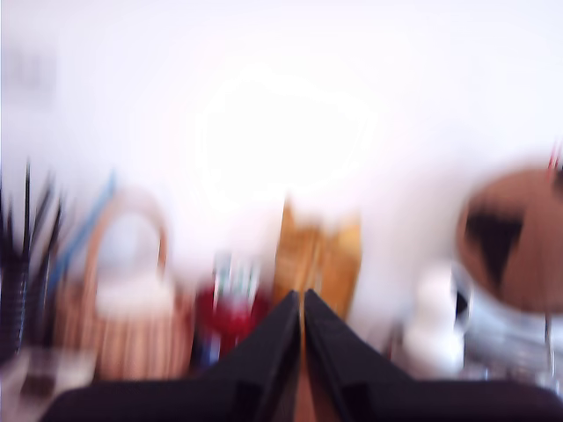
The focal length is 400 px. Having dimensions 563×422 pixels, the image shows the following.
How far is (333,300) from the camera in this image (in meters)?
0.606

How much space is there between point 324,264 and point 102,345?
0.338 metres

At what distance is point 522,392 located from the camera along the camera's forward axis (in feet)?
0.177

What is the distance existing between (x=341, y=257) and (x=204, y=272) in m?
0.252

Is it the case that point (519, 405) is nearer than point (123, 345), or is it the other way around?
point (519, 405)

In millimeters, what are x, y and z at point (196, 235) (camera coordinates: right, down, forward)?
(-152, 44, 687)

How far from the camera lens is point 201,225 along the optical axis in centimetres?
68.5

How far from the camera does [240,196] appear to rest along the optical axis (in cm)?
67.6

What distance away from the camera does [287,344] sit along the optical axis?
0.099m

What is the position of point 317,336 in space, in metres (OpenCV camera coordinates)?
(0.008, 0.031, 0.098)

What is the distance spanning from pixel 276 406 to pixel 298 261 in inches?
20.46

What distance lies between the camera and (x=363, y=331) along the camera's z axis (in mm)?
696

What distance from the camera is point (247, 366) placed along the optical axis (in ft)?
0.277

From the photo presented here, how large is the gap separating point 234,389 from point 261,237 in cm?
62.8

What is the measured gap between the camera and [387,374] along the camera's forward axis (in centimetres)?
7.8

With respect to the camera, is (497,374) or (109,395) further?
(497,374)

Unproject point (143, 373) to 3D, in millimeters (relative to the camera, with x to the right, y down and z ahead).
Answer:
(-201, 234, 572)

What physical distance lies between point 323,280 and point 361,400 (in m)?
0.548

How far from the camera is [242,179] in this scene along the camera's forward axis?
0.672 meters

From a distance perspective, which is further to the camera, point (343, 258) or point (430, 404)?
point (343, 258)

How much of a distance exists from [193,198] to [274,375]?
0.617 meters
